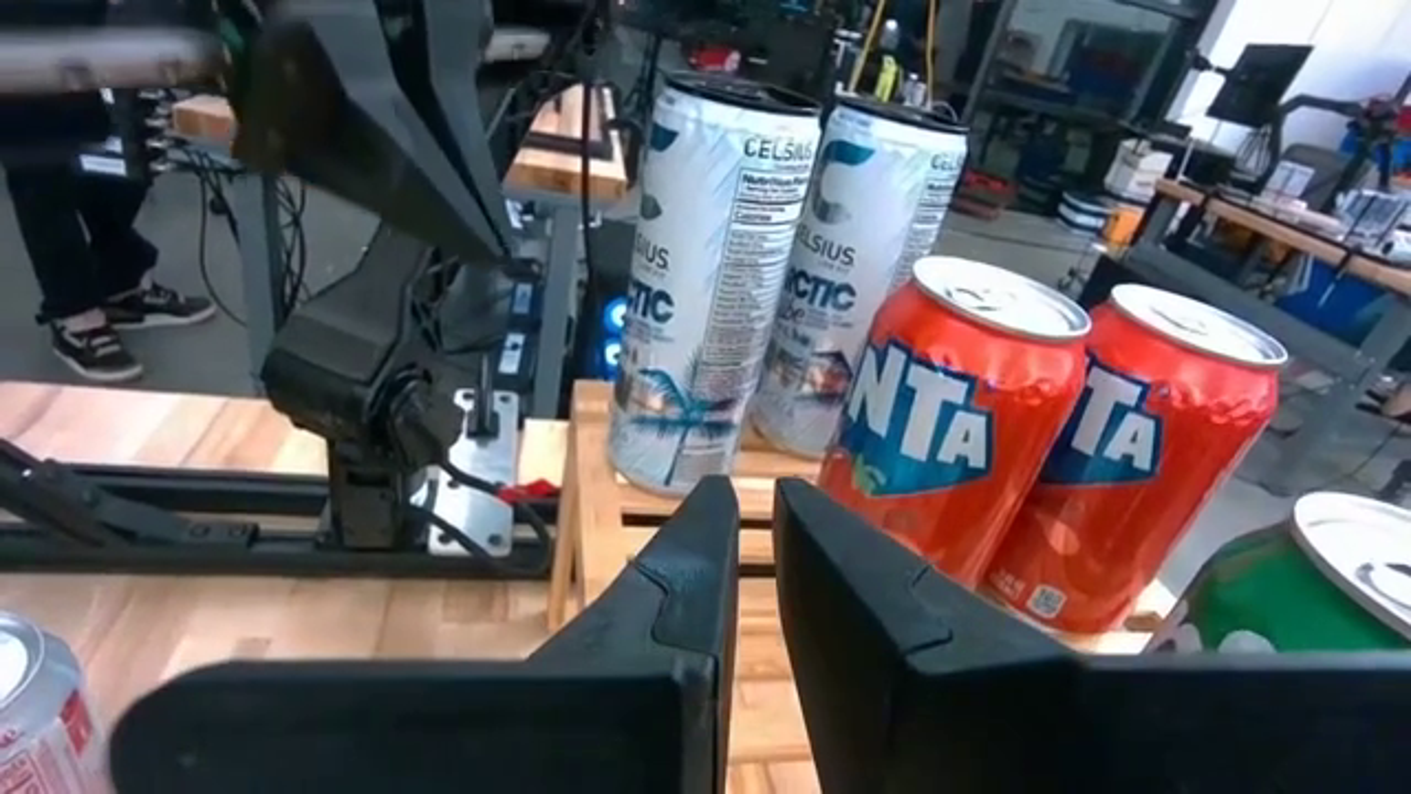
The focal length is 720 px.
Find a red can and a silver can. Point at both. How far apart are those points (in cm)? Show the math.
Red can: at (966, 378), depth ≈ 19.7 cm
Silver can: at (894, 151), depth ≈ 26.8 cm
Gap in the image plane ≈ 8.6 cm
Depth gap = 26.8 - 19.7 = 7.1 cm
Distance = √(gap in the image plane² + depth gap²) = √(8.6² + 7.1²) = 11.2 cm
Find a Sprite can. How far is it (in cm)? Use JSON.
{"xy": [1301, 587], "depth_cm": 12.1}
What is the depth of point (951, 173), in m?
0.279
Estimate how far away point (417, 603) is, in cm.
42.9
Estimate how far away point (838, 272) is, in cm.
29.4
